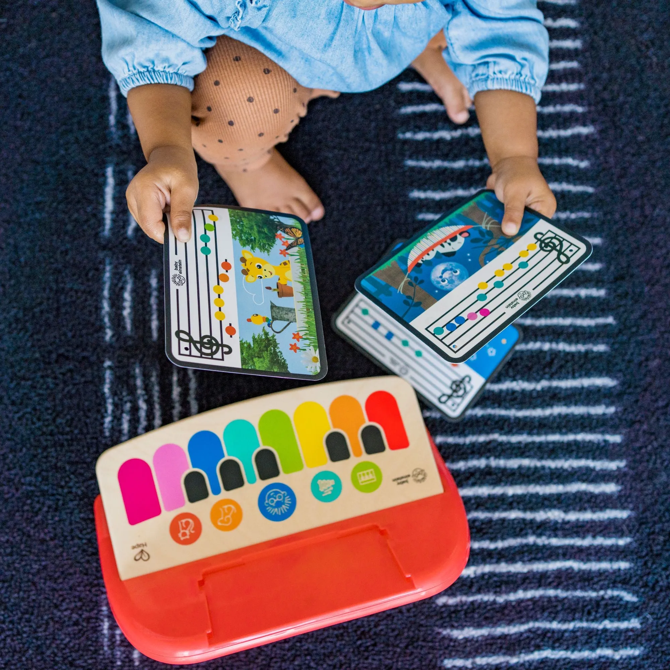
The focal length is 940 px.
[request] I'd like the distance from the camera to the red plastic piano base.
[reply] Around 66.3 centimeters.
[request] Tell me if the music sheet card near x=472, y=275 is beyond 30 centimeters from the camera. (yes/no)
[reply] Yes.
[request] Who is nearer to the camera, the surface at x=132, y=35 or the surface at x=406, y=421?
[reply] The surface at x=132, y=35.
